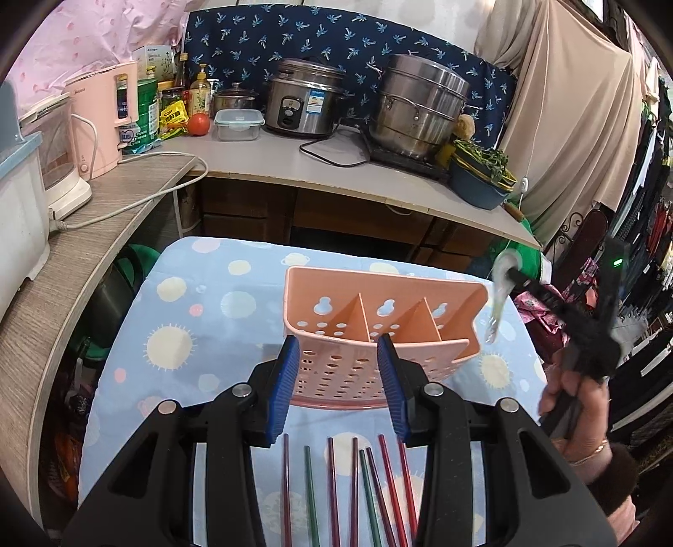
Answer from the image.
Prompt: I'd like the distance from the camera to point (254, 161). Give it in millimeters.
Response: 559 millimetres

Prompt: Tell me how far into the scene point (284, 232) sits, measured from the camera. Give it in millimeters.
Response: 771 millimetres

Prompt: Please estimate how far point (274, 321) lies from point (194, 314). Give it in millimeters.
Response: 107 millimetres

Prompt: In this photo, does point (194, 314) lie less than 100 millimetres from the point the shot was taken from? Yes or no?
Response: no

Prompt: Tell me if point (177, 345) is beyond 180 millimetres from the camera. Yes or no?
Response: yes

